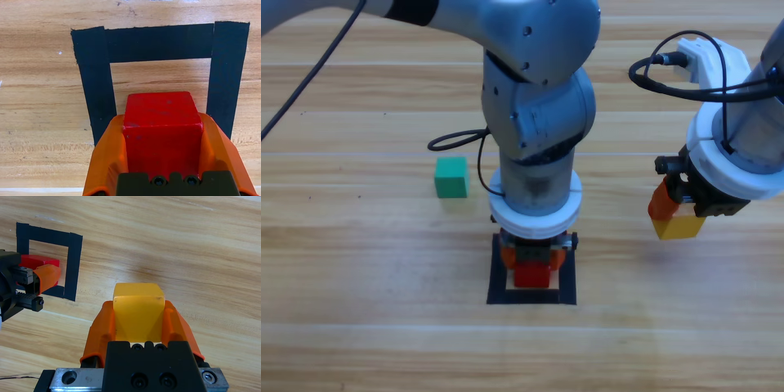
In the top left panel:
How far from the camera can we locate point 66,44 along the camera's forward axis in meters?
0.137

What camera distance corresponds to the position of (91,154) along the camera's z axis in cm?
17.3

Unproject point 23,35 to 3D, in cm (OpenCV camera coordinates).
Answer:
(-6.3, -3.7, 13.7)

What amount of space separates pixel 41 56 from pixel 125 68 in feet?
0.174

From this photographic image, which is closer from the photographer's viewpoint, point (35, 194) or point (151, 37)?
point (151, 37)

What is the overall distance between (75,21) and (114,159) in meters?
0.082

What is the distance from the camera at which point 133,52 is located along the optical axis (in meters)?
0.135

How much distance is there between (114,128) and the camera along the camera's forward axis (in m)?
0.119

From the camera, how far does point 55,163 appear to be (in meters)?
0.181

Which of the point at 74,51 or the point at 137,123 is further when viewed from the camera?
the point at 74,51

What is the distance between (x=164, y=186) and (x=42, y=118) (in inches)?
4.71

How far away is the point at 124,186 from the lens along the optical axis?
0.071m

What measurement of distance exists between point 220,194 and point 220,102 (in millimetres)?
90

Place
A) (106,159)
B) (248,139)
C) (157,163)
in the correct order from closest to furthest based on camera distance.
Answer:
(106,159) → (157,163) → (248,139)

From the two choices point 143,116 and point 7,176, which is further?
point 7,176

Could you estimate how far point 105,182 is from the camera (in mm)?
86

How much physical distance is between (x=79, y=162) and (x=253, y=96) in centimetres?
13.8

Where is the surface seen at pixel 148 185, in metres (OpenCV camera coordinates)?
(0.006, 0.029, 0.071)

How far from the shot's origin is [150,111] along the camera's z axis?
4.74 inches

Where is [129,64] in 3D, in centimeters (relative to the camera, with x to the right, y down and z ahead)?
(-0.1, -2.1, 13.9)

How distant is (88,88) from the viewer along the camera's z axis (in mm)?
149

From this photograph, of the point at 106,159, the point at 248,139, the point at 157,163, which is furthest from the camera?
the point at 248,139
